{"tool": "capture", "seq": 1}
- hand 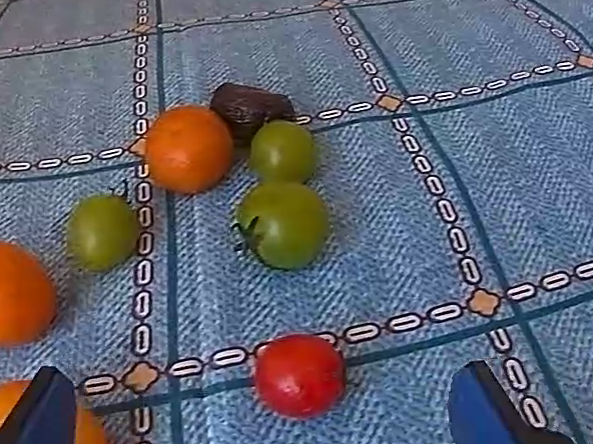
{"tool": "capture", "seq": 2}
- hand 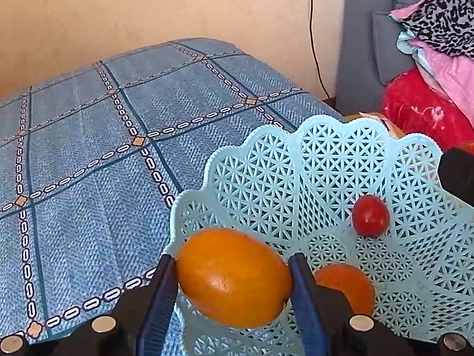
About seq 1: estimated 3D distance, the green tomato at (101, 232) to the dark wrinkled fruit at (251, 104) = 91 mm
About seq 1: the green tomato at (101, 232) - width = 31 mm
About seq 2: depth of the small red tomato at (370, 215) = 197 mm
